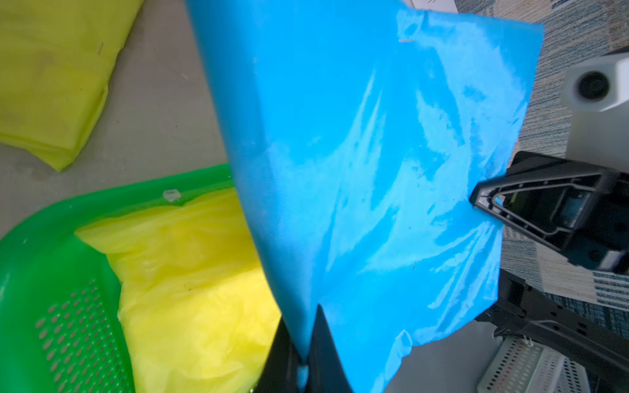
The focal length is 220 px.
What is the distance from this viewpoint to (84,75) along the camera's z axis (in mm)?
200

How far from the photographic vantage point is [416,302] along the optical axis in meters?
0.15

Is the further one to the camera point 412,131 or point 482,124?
point 482,124

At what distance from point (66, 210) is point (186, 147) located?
0.417 ft

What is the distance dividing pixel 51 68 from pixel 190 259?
19.5 centimetres

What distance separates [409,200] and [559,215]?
0.14 m

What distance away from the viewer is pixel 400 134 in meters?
0.10

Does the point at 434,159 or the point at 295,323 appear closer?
the point at 295,323

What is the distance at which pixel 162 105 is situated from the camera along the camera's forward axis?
25.1 centimetres

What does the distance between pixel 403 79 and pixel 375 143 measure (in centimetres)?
2.9

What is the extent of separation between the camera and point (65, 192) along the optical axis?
208 millimetres

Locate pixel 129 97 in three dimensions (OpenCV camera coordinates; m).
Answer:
(-0.191, -0.095, 0.236)

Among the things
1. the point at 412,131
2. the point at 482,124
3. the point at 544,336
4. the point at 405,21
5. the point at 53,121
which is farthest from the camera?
the point at 544,336

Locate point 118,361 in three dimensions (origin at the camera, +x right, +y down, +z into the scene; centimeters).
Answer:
(-17.8, 14.9, 20.6)

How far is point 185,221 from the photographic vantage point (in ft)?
0.75

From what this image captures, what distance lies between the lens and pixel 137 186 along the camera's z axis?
16.0 centimetres

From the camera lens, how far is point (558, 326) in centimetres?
34.4

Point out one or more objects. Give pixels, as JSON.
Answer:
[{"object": "basket", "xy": [41, 231]}]
